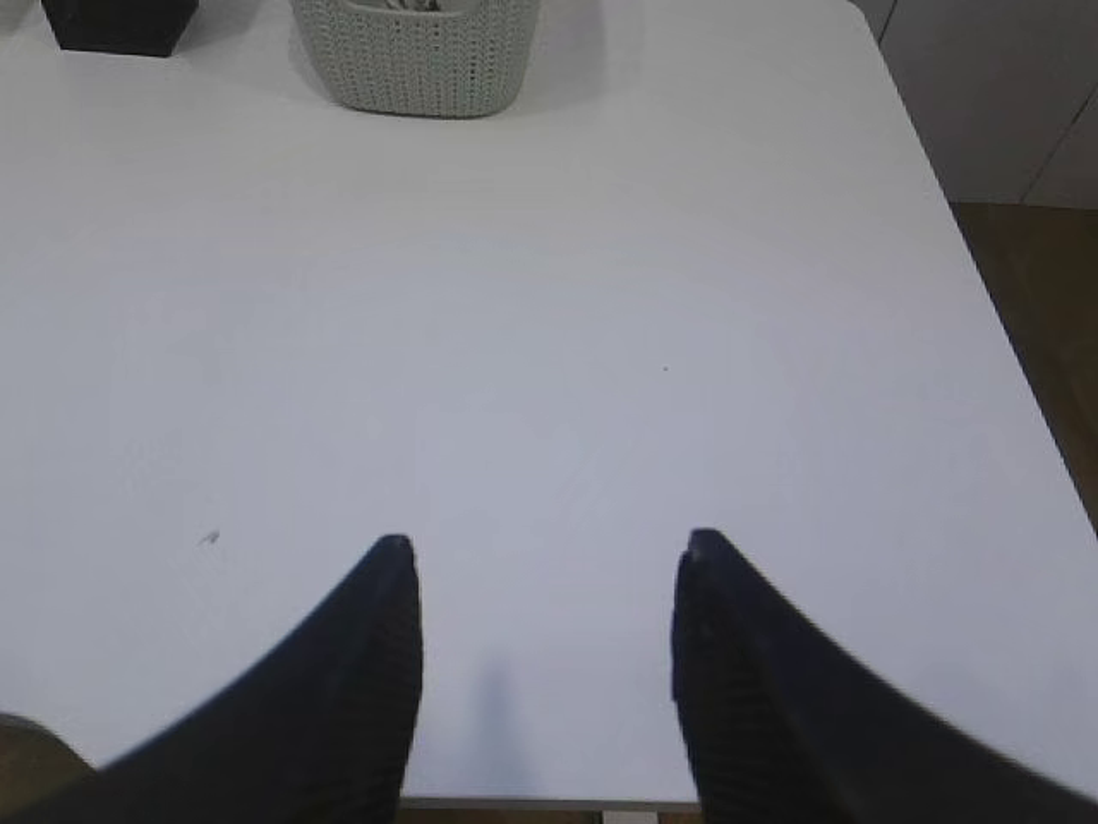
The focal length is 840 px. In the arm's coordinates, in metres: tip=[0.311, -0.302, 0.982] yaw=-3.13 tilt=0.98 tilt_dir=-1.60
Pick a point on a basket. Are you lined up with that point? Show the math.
Basket: pixel (419, 52)
Where the gripper would land if lowered vertically: (495, 767)
Error right in the picture ≈ -0.052 m
Error up in the picture ≈ 0.380 m
Picture right, in the arm's axes = (cos(yaw), sin(yaw)) = (cos(-3.13), sin(-3.13)) = (-1.000, -0.012)
Picture up, in the arm's axes = (-sin(yaw), cos(yaw)) = (0.012, -1.000)
Move = error right × picture right + error up × picture up = -0.052 × (-1.000, -0.012) + 0.380 × (0.012, -1.000) = (0.057, -0.379) m
New position = tip + move = (0.311, -0.302) + (0.057, -0.379) = (0.368, -0.681) m
Distance to move = √(0.057² + (-0.379)²) = 0.383 m
Lined up (within 0.02 m)? 0.383 ≥ 0.02, so no
